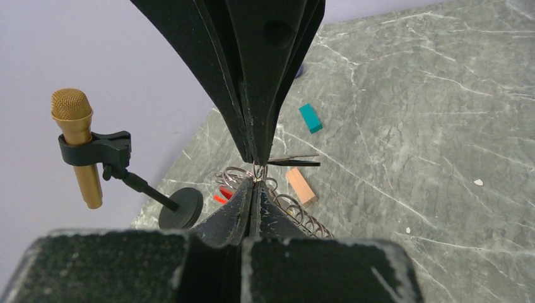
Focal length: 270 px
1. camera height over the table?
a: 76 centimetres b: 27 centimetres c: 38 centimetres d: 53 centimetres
c: 38 centimetres
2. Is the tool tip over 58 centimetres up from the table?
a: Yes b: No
b: No
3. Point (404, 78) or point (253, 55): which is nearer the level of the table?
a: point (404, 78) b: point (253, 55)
a: point (404, 78)
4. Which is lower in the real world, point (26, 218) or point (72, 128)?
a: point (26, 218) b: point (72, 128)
a: point (26, 218)
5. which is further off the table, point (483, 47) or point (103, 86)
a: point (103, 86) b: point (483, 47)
a: point (103, 86)
